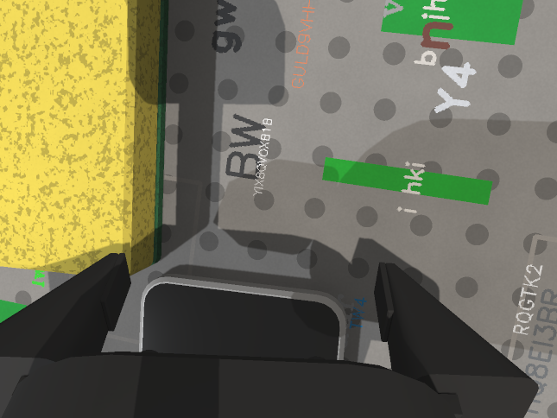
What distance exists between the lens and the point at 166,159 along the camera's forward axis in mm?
187

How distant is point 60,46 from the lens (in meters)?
0.160

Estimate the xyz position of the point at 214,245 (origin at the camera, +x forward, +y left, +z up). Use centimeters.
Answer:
(18.7, 2.3, -1.3)

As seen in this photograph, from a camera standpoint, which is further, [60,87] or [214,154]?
[214,154]

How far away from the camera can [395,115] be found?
17.1 centimetres

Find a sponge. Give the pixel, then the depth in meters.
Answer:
(65, 123), 0.163 meters

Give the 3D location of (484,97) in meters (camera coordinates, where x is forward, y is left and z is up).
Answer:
(0.165, -0.065, 0.035)

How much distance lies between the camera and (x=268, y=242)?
183 mm

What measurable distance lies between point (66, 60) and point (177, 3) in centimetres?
4.4

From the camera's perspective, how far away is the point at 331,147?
0.176 m

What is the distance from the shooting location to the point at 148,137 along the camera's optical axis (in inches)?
6.77

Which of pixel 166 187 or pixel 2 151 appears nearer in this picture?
pixel 2 151

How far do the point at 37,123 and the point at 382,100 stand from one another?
0.362ft

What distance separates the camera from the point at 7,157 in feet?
0.549

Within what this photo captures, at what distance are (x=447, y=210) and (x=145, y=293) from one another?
0.107 m

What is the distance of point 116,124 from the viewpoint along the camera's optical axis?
0.524 ft
